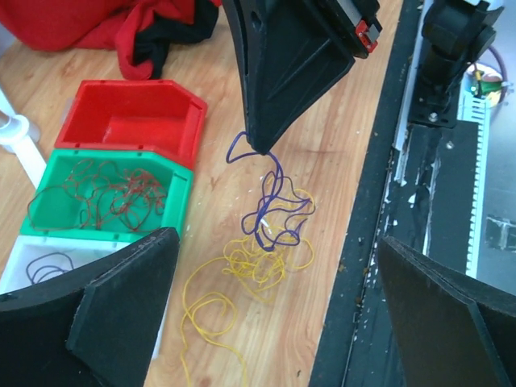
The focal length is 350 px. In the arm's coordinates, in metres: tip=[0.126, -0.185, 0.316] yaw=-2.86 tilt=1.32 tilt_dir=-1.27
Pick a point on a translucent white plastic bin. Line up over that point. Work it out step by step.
Translucent white plastic bin: at (33, 247)
Where the gripper would land: (299, 321)
Offset right in the image ≈ -0.317 m
Offset up in the image ≈ 0.072 m
Image right, in the arm's axes = (cos(yaw), sin(yaw)) = (cos(-2.86), sin(-2.86)) = (-0.961, -0.278)
Image up, in the arm's axes = (-sin(yaw), cos(yaw)) = (0.278, -0.961)
Move = offset right * image right + offset up * image up = -0.317 * (-0.961, -0.278) + 0.072 * (0.278, -0.961) = (0.325, 0.019) m
Target = tip + move = (0.126, -0.185) + (0.325, 0.019) = (0.451, -0.166) m
Length of the move = sqrt(0.325^2 + 0.019^2) = 0.326 m
Lined up already (within 0.02 m)? 0.326 >= 0.02, so no
